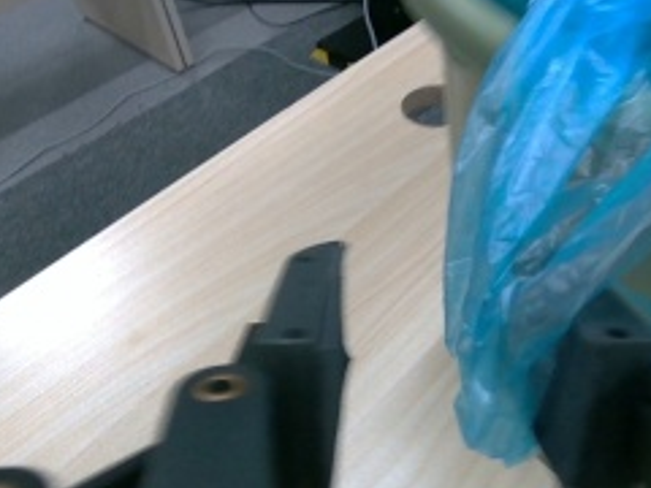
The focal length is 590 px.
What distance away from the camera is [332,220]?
358 mm

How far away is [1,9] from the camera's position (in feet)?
4.413

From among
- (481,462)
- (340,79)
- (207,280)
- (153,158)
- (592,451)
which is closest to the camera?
(592,451)

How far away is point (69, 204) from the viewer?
4.521 feet

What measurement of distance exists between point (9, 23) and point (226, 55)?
31.82 inches

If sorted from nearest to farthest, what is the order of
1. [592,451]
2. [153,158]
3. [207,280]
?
1. [592,451]
2. [207,280]
3. [153,158]

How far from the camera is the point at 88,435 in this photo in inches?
11.31

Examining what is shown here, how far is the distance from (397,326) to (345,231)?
7.4 centimetres

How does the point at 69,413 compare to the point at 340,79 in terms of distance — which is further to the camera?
the point at 340,79

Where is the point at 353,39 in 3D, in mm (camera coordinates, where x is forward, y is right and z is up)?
(1634, 83, 566)

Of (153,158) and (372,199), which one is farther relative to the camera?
(153,158)

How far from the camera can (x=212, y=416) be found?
0.068 metres

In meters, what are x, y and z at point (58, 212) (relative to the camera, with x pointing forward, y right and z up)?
(1.364, -0.585, 0.068)

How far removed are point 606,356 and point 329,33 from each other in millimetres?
1774

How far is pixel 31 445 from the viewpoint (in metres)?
0.288

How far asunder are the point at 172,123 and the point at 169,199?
47.63 inches

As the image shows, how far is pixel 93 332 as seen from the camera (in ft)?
1.074

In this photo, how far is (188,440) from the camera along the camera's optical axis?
0.064 m

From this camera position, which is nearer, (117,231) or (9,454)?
(9,454)

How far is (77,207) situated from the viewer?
137.0 centimetres

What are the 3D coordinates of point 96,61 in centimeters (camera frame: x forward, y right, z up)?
(178.7, -65.8, 53.2)

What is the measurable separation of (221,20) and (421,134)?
162.2cm

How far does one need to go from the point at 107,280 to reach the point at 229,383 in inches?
11.74
